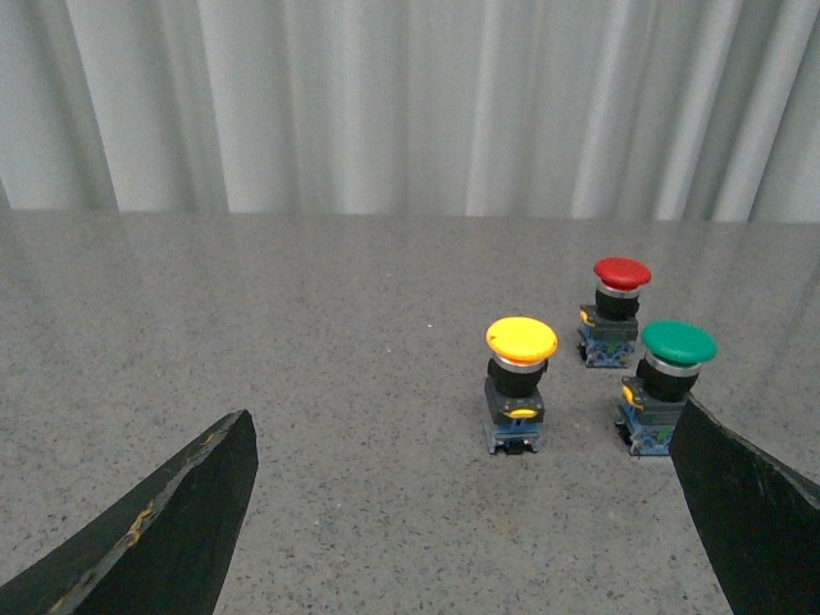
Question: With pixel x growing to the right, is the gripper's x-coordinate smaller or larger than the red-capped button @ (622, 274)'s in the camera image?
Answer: smaller

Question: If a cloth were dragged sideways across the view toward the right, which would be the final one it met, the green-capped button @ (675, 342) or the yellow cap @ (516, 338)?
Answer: the green-capped button

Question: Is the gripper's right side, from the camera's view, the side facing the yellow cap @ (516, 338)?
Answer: yes

